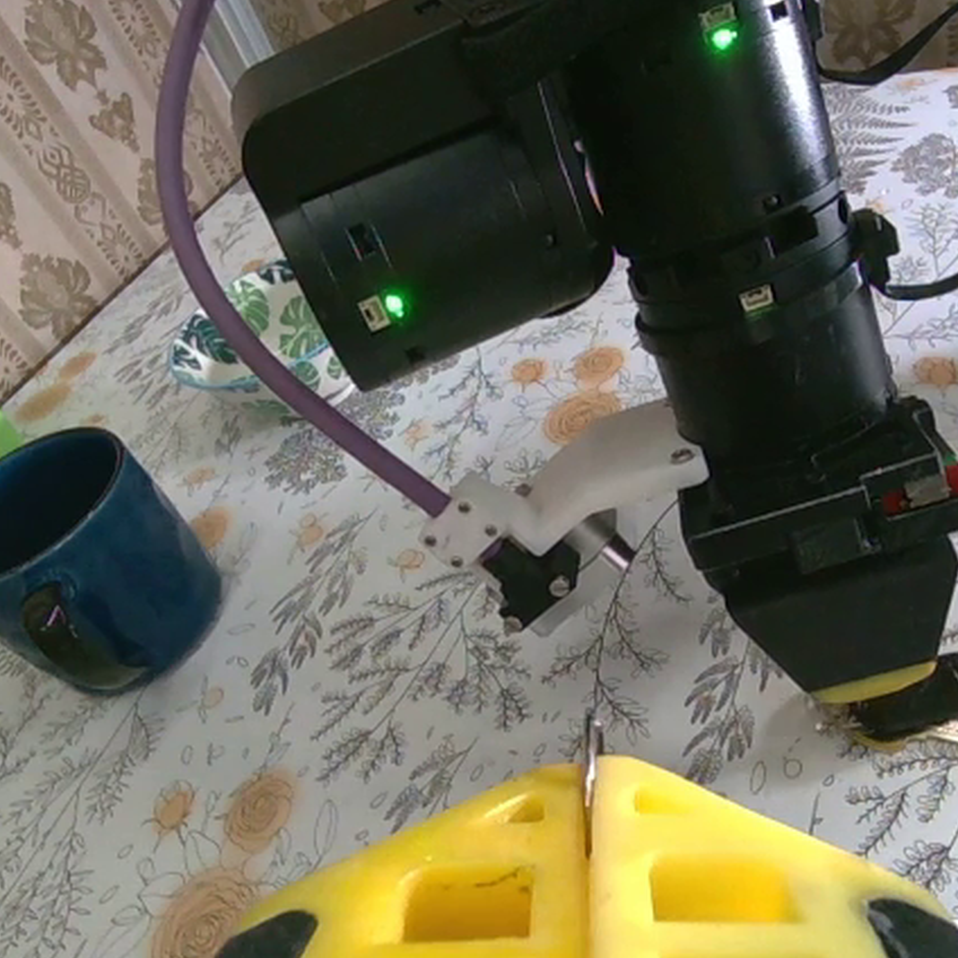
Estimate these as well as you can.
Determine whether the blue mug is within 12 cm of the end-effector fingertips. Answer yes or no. no
